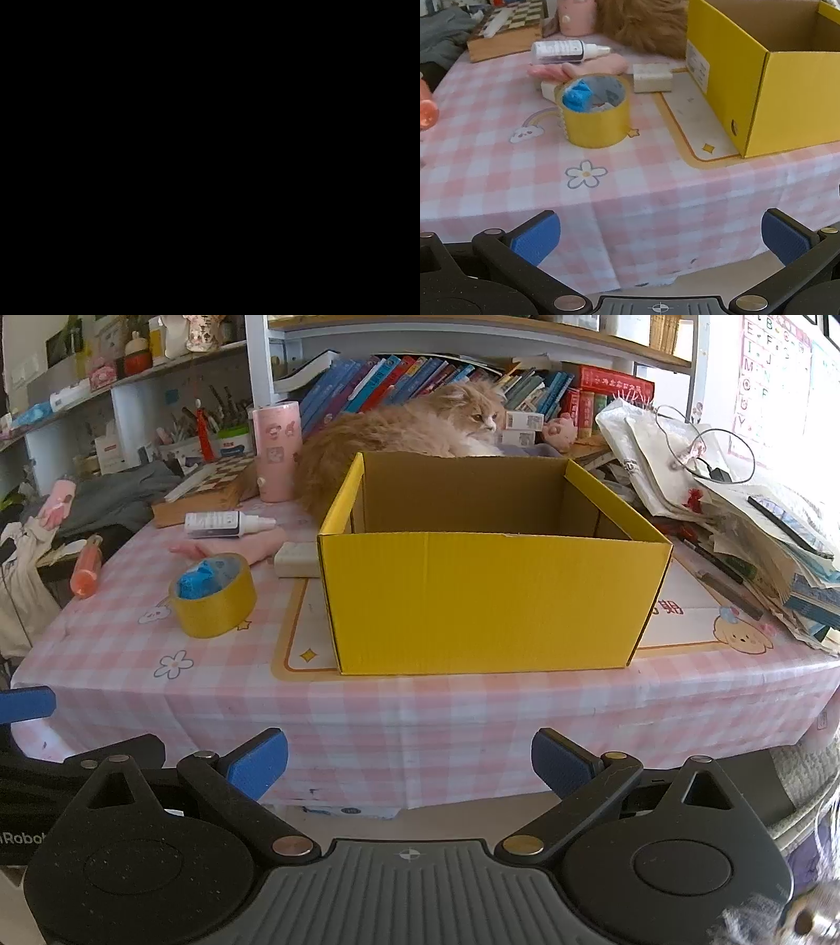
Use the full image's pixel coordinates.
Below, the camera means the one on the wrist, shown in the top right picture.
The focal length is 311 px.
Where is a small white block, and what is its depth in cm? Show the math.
Location: (653, 78)
Endpoints: (633, 78), (673, 76)
Size in the image = sqrt((673 - 633)**2 + (78 - 76)**2) = 40 px
Actual size ~ 5.2 cm
Distance = focal length * actual size / size in the image = 311 * 5.2 / 40 = 40.4 cm
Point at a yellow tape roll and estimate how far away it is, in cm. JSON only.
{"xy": [594, 116], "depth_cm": 30.5}
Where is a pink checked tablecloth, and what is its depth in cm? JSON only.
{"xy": [494, 183], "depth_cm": 28.1}
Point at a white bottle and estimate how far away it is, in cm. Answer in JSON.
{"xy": [567, 51], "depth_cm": 40.8}
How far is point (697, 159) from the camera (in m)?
0.315
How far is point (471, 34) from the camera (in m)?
0.510
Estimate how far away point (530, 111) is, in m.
0.379
